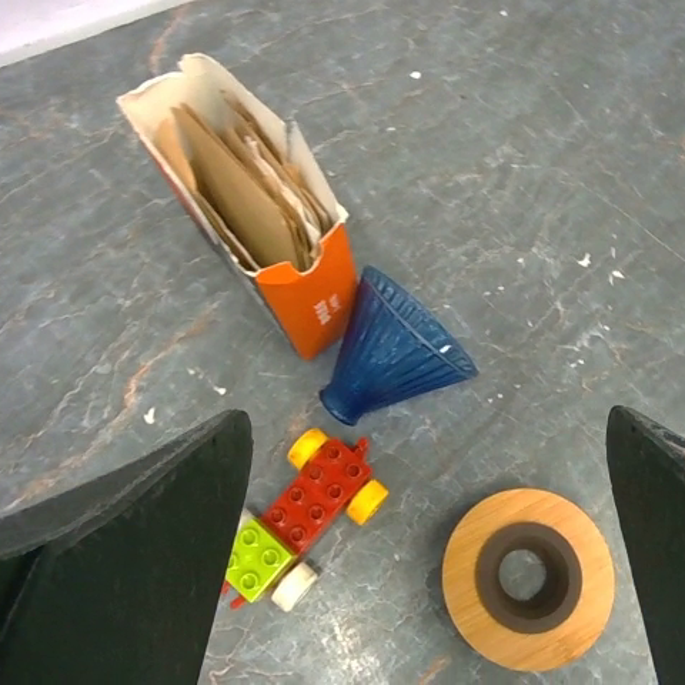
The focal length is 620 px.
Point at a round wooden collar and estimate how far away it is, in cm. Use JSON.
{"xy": [531, 634], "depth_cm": 34.5}
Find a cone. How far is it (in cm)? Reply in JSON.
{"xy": [400, 360], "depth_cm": 35.3}
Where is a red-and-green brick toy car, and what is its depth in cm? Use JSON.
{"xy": [333, 484], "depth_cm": 36.1}
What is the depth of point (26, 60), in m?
0.486
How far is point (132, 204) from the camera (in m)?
0.449
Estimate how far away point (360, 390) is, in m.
0.372
